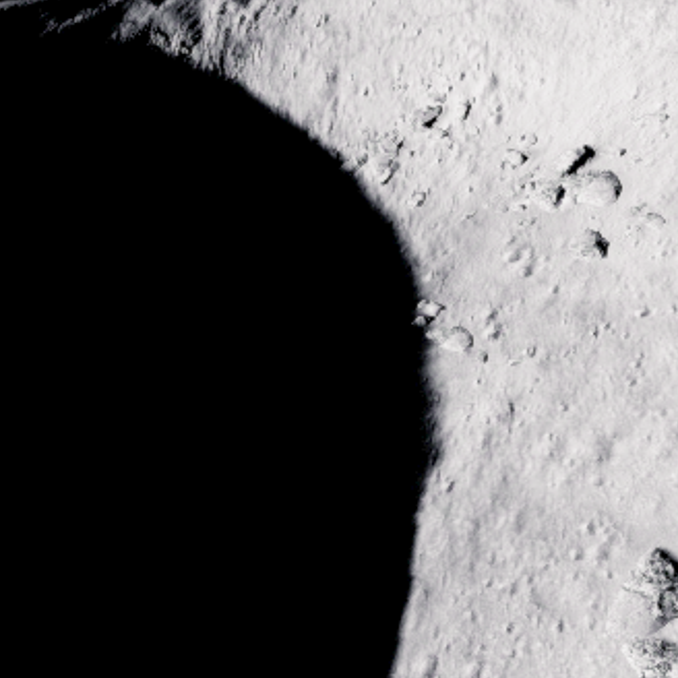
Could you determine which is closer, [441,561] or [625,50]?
[441,561]

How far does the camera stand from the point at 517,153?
2752cm

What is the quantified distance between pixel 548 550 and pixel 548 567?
419mm

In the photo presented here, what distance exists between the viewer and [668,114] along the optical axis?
2415cm

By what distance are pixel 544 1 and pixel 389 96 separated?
9170 mm

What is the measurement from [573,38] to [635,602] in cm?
2641

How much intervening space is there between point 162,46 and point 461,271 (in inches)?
1186

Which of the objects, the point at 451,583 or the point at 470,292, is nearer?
the point at 451,583

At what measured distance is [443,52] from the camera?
33564 mm

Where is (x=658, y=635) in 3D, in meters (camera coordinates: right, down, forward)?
(5.08, 4.58, 11.49)

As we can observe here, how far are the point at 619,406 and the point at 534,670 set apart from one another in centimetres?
694

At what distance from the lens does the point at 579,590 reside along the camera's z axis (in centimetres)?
1284

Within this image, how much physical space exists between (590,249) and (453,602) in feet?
42.4

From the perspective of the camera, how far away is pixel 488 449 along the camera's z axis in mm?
17264

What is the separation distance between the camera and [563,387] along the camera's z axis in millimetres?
17969

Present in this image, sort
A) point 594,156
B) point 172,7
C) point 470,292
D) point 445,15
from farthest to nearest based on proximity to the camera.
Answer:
point 172,7 > point 445,15 > point 594,156 > point 470,292

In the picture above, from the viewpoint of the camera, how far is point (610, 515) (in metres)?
14.0

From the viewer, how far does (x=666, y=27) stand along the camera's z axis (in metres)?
27.1

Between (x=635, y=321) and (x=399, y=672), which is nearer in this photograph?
(x=399, y=672)

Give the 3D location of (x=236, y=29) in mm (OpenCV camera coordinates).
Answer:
(-6828, -20793, 41557)

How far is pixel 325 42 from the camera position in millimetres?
38211

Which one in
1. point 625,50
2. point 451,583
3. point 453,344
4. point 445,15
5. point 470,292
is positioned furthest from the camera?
point 445,15

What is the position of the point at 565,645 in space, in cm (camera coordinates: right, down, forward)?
(377, 497, 1203)
